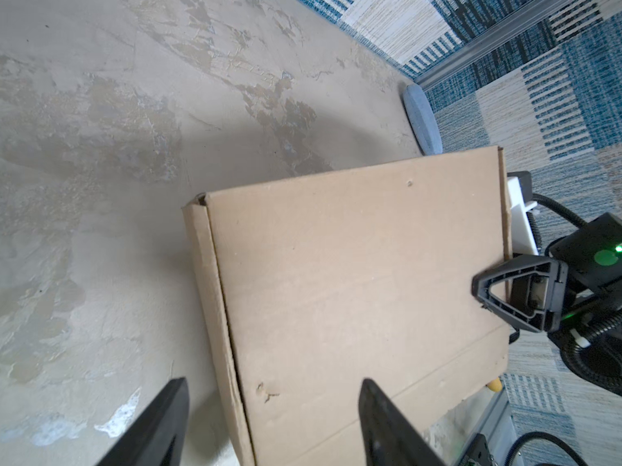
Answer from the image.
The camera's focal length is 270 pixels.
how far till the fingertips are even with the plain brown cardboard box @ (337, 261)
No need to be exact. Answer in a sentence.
Moving straight along its axis, the tool tip reaches the level of the plain brown cardboard box @ (337, 261) after 9cm.

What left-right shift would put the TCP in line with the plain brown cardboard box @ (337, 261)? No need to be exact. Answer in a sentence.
Centering the tool tip on the plain brown cardboard box @ (337, 261) calls for a sideways translation of 4cm to the right.

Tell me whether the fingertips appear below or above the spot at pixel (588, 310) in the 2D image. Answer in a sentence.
In the 2D image, the fingertips are below the spot at pixel (588, 310).

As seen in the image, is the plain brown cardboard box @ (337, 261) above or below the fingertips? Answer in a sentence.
In the image, the plain brown cardboard box @ (337, 261) is above the fingertips.

